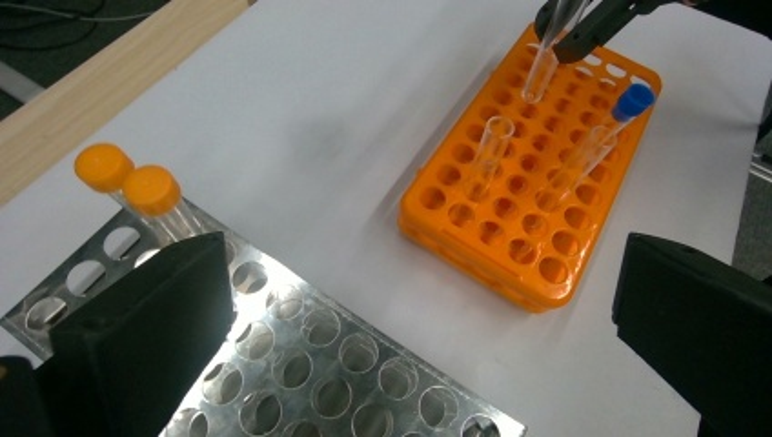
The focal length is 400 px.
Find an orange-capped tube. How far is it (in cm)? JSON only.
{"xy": [152, 186], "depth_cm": 17.0}
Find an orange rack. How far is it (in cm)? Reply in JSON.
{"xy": [518, 246], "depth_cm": 26.3}
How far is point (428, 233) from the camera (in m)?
0.265
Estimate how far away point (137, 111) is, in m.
0.342
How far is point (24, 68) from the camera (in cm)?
120.8
